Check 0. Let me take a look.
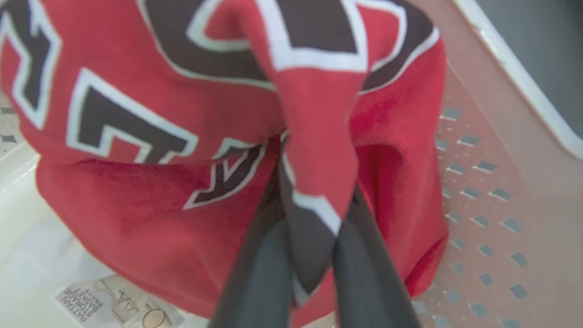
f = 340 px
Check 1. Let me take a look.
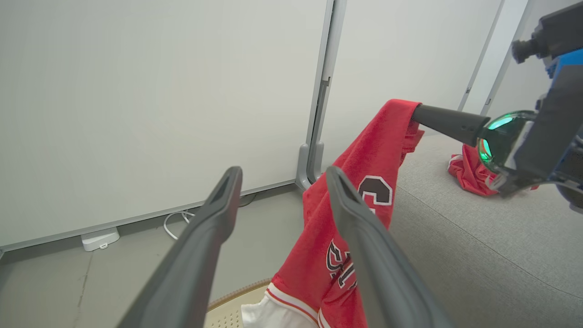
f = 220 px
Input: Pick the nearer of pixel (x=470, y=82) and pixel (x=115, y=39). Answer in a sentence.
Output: When pixel (x=470, y=82) and pixel (x=115, y=39) are compared by distance to the camera, the closer is pixel (x=115, y=39).
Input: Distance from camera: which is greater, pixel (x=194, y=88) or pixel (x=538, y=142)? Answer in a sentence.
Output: Between pixel (x=538, y=142) and pixel (x=194, y=88), the one that lies farther from the camera is pixel (x=194, y=88).
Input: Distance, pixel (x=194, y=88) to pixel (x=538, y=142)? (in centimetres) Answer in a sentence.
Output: In the real scene, pixel (x=194, y=88) and pixel (x=538, y=142) are separated by 65.5 cm, point to point.
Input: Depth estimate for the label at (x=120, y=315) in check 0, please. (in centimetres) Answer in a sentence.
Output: From the lens, the label at (x=120, y=315) in check 0 is about 21.1 cm away.
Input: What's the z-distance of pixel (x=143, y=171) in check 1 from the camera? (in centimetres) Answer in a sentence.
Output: The estimated depth of pixel (x=143, y=171) in check 1 from the camera is 62.7 cm.
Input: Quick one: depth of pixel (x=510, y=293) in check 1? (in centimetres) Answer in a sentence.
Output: Pixel (x=510, y=293) in check 1 appears at a camera distance of 31.1 cm.
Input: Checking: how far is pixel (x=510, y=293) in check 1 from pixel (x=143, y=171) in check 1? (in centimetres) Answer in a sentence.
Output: The distance from pixel (x=510, y=293) in check 1 to pixel (x=143, y=171) in check 1 is 83.5 cm.
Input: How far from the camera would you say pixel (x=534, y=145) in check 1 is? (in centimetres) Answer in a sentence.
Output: The distance between the lens and pixel (x=534, y=145) in check 1 is 11.9 cm.
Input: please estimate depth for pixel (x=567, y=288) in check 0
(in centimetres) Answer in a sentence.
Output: Relative to the camera, pixel (x=567, y=288) in check 0 sits at a depth of 10.9 cm.
